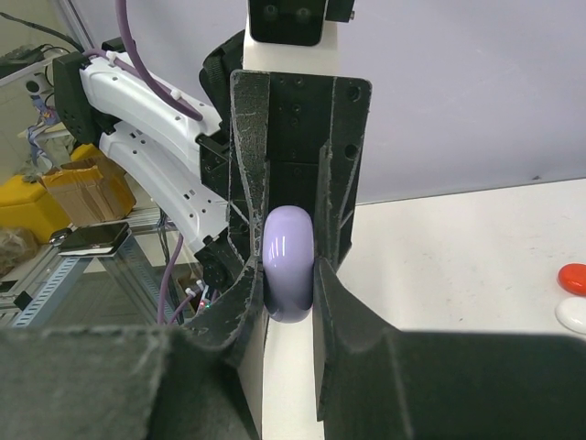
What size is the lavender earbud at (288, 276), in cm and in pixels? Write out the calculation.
Actual size ≈ 4.5 cm
Edge pixels: (288, 206), (288, 322)
Size in pixels = 322 - 206 = 116 px
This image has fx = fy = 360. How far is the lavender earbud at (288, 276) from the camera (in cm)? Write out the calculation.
Distance = focal length * actual size / size in pixels = 360 * 4.5 / 116 = 14.0 cm
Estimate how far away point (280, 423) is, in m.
0.420
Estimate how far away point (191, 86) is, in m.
0.697
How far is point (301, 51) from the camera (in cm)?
20.4
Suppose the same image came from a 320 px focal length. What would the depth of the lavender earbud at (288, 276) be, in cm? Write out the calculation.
Distance = focal length * actual size / size in pixels = 320 * 4.5 / 116 = 12.4 cm
